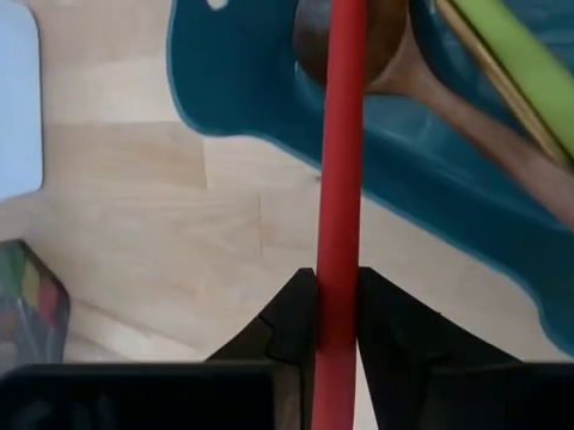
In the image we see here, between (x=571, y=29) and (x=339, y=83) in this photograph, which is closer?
(x=339, y=83)

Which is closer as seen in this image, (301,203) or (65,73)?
(301,203)

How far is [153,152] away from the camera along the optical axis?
30.8 centimetres

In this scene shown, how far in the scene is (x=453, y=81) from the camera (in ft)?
0.57

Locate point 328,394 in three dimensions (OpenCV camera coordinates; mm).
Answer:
(9, 41, 87)

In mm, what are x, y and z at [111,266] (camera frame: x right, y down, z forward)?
(-169, 50, 375)

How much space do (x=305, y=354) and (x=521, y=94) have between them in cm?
13.8

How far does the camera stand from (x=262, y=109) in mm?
186

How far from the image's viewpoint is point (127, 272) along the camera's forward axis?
0.36 meters

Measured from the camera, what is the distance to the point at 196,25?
0.16 meters

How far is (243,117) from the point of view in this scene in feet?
0.58

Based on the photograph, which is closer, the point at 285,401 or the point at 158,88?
the point at 285,401

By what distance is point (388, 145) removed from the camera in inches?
7.81

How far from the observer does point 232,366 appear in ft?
0.12

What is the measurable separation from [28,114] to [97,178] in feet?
0.30

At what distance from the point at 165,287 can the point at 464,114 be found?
27.2 centimetres

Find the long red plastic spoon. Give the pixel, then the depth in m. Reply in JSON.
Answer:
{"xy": [337, 179], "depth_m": 0.099}

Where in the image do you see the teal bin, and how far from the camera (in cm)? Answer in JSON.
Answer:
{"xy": [257, 102], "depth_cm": 18.5}
